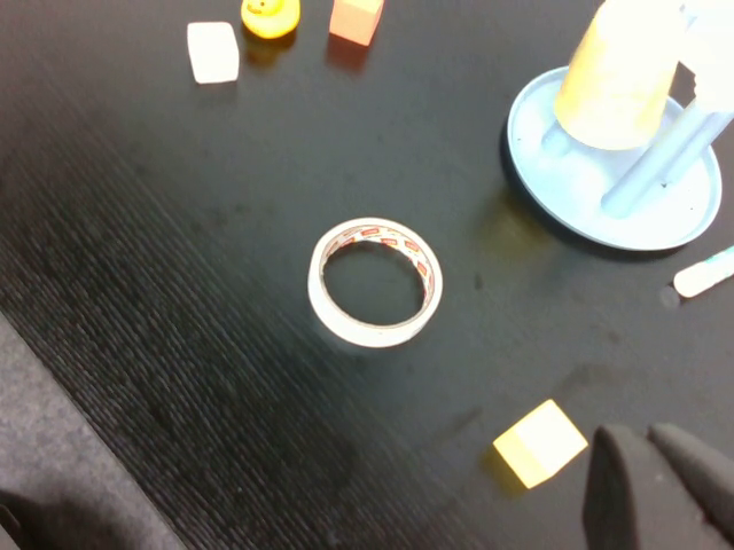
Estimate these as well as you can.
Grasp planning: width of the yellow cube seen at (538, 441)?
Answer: Maybe 47 millimeters.
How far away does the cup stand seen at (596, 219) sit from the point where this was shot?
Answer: 566 millimeters from the camera.
